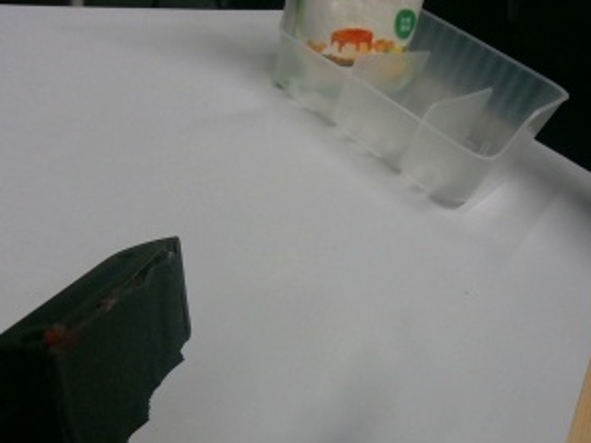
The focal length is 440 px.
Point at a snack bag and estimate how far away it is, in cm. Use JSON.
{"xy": [346, 29], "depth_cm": 38.2}
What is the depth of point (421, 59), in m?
0.43
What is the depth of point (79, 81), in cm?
30.3
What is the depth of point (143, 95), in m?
0.32
